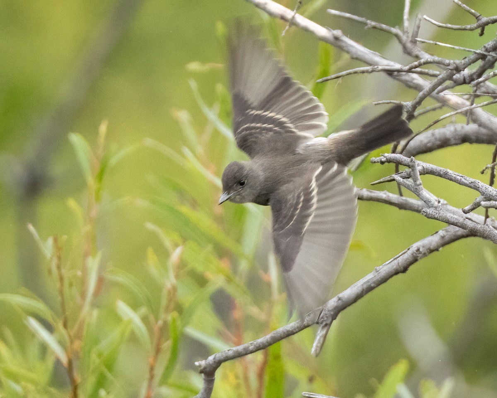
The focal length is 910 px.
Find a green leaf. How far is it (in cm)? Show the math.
Pixel: (173, 348)
Edges: (166, 382), (176, 312)
Apparent span = √((176 - 166)² + (382 - 312)²) = 71 px
Real span ≈ 4.6 cm
Distance from the camera = focal length × real span / apparent span = 910 × 4.6 / 71 = 59.0 cm
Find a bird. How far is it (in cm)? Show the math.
Pixel: (296, 167)
Edges: (254, 27), (326, 300)
Apparent span = √((326 - 254)² + (300 - 27)²) = 282 px
Real span ≈ 22.8 cm
Distance from the camera = focal length × real span / apparent span = 910 × 22.8 / 282 = 73.6 cm
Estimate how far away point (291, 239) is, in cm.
63.8
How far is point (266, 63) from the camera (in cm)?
74.9
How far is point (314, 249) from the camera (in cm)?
60.8
